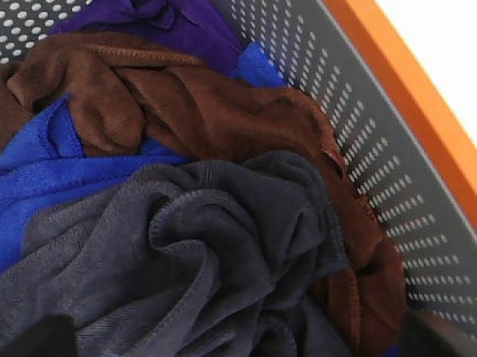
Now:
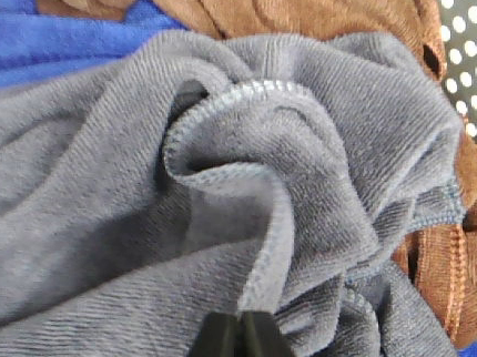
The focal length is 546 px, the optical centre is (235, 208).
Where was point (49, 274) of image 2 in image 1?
[84, 308]
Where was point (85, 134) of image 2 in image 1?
[97, 228]
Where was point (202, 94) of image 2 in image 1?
[167, 199]
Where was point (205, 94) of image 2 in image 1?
[168, 199]
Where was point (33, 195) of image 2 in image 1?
[72, 263]
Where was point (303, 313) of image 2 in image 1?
[229, 329]
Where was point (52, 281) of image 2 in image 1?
[85, 312]
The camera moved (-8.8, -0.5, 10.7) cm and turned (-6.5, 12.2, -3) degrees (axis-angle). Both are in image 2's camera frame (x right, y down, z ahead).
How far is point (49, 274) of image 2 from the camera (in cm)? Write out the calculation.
In image 1: (84, 308)
Lens distortion: small
With the camera's turn undone = (84, 308) rotated by (6.5, -12.2, 3) degrees = (-52, 239)
Shift in x = -52 - 49 = -101 px
Pixels from centre = -52 - 235 = -287 px
Depth = (focal length * move right - pixels from centre * move ahead) / shift = (546 * (-8.8) - (-287) * 10.7) / (-101) = (-4804.8 - (-3070.9)) / (-101) = -1733.9 / (-101) = 17.2 cm
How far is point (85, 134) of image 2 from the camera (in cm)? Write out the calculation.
In image 1: (97, 228)
Lens distortion: small
With the camera's turn undone = (97, 228) rotated by (6.5, -12.2, 3) degrees = (-36, 154)
Shift in x = -36 - 85 = -121 px
Pixels from centre = -36 - 235 = -271 px
Depth = (focal length * move right - pixels from centre * move ahead) / shift = (546 * (-8.8) - (-271) * 10.7) / (-121) = (-4804.8 - (-2899.7)) / (-121) = -1905.1 / (-121) = 15.7 cm
